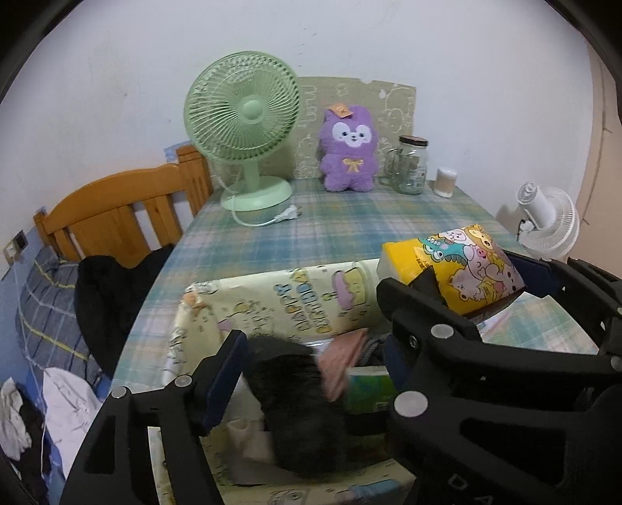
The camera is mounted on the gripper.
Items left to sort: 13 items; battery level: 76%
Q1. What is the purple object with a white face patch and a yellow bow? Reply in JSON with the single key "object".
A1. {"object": "plush toy"}

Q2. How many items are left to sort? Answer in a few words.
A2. 13 items

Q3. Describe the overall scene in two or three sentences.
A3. A table with a green and blue plaid cover stands against a pale wall, with fans, a toy, a glass jar and an open patterned storage box on it. A wooden headboard and some clothes are to the left. Black gripper parts fill much of the foreground, and one gripper is at a yellow package with cartoon animals on it.

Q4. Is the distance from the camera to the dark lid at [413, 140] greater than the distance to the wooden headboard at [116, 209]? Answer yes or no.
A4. No.

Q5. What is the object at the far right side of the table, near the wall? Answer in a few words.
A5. A small white fan

